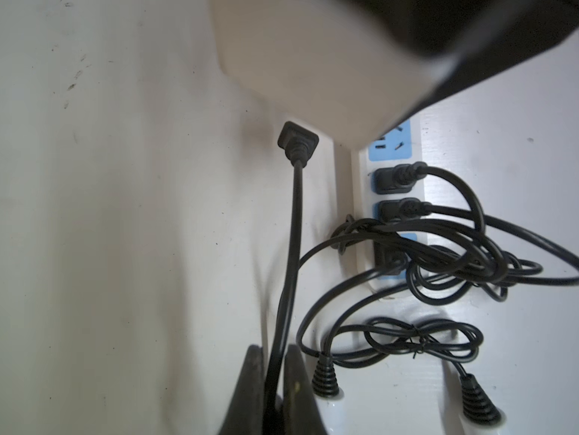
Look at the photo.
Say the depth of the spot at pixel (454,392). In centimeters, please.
Around 23.1cm.
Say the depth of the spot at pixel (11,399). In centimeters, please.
Around 24.3cm.
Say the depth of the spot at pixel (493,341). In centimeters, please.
Around 23.2cm.
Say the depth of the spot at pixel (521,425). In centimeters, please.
Around 23.0cm.
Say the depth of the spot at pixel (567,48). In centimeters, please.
Around 23.6cm.
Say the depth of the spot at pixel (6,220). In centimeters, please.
Around 24.7cm.
